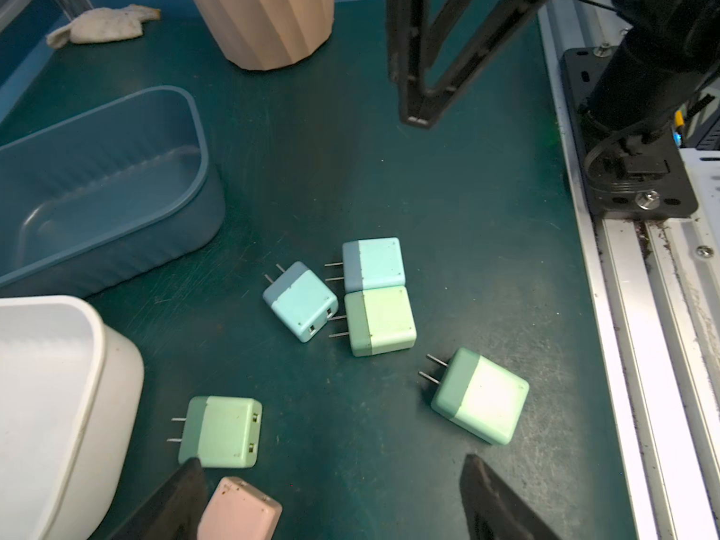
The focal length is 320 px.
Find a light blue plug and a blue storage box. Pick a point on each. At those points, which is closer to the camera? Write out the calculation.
Light blue plug: at (301, 300), depth ≈ 23.2 cm
Blue storage box: at (97, 198), depth ≈ 34.0 cm
Comparison: 23.2 < 34.0
Closer to the camera: light blue plug
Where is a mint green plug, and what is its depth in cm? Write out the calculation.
Position in the image: (222, 420)
Edges: (183, 430), (259, 435)
Size in the image = √((259 − 183)² + (435 − 430)²) = 76 px
Actual size ≈ 4.9 cm
Distance from the camera = focal length × actual size / size in the image = 320 × 4.9 / 76 = 20.6 cm
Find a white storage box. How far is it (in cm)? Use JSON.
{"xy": [14, 379], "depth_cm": 26.3}
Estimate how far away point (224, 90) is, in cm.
38.7
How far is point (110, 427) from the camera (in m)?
0.198
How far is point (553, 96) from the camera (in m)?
0.310
